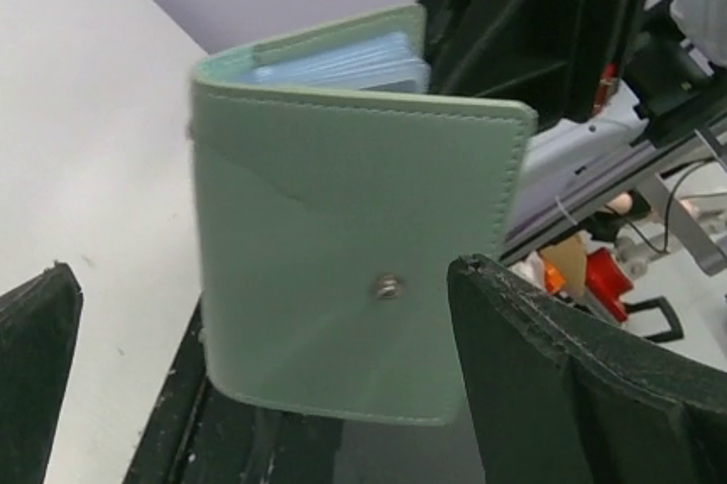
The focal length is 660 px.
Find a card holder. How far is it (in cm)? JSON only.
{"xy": [340, 197], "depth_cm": 14.8}
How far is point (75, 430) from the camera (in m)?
0.366
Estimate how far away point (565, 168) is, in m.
0.519
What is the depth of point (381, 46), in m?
0.183
